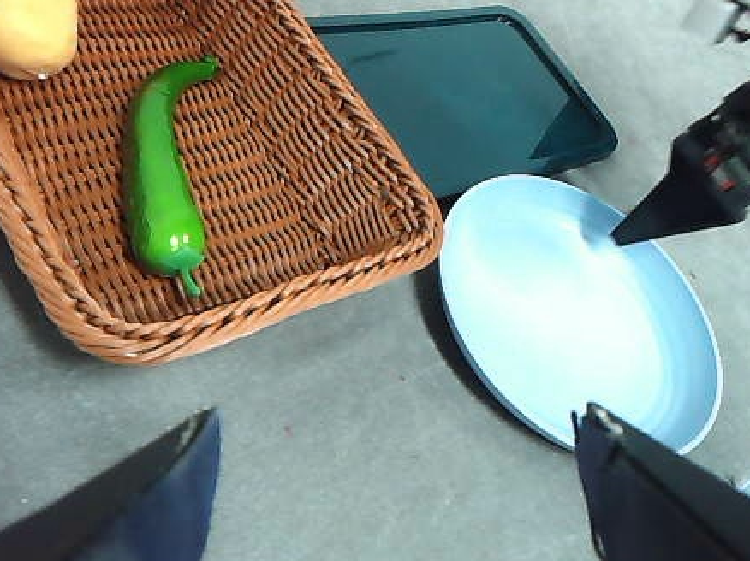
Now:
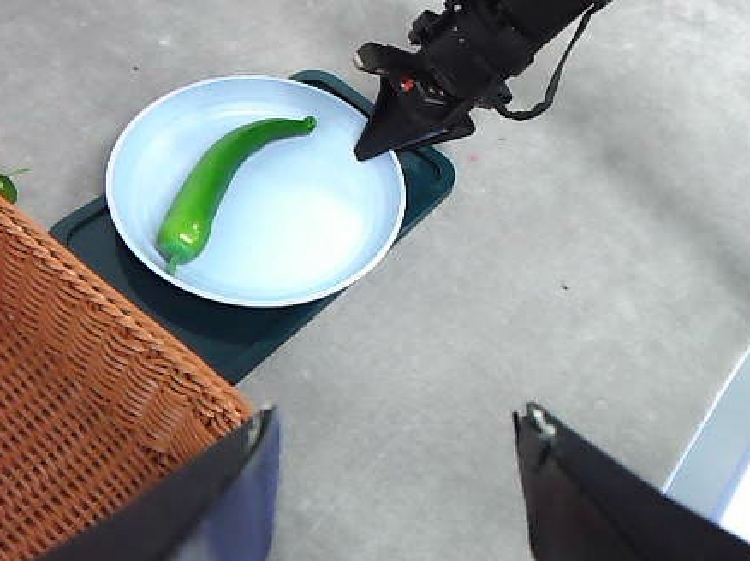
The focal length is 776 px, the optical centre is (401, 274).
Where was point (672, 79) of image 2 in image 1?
out of view
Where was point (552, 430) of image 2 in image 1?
on the gripper
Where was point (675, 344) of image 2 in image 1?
out of view
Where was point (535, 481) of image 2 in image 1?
on the gripper
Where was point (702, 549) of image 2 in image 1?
on the gripper
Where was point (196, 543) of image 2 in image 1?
on the gripper
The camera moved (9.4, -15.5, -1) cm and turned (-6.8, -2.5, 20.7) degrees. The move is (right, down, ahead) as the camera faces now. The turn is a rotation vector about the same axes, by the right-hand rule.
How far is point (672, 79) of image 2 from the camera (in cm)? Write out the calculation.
In image 1: out of view, so can't triangulate
Depth by eye ≈ 73.7 cm
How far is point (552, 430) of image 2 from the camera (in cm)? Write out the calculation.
In image 1: it moves with the camera, so can't triangulate
Depth by eye ≈ 11.8 cm
